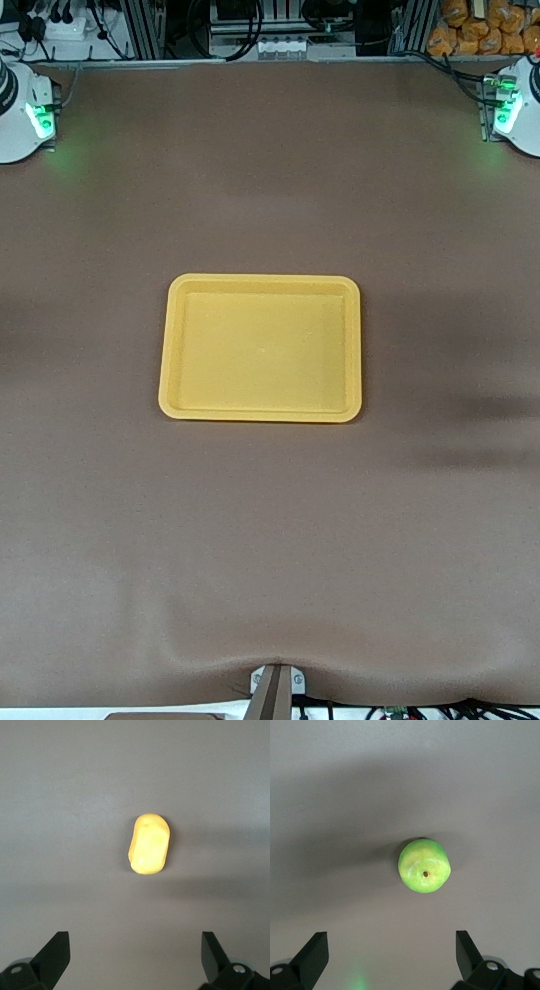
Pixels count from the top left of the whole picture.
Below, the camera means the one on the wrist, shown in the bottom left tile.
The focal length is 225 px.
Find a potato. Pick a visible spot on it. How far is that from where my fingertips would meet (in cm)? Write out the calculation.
Where the fingertips would meet: at (136, 946), depth: about 16.4 cm
Potato: at (148, 844), depth: about 31.4 cm
Ahead = object depth - fingertip depth = 31.4 - 16.4 = 15.0 cm
Right of the fingertips: about 0.8 cm
Down from the fingertips: about -8.6 cm
Total distance = sqrt(ahead^2 + right^2 + down^2) = sqrt(15.0^2 + 0.8^2 + (-8.6)^2) = 17.3 cm
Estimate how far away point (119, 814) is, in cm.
36.0
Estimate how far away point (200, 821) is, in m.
0.355
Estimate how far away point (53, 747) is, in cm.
34.8
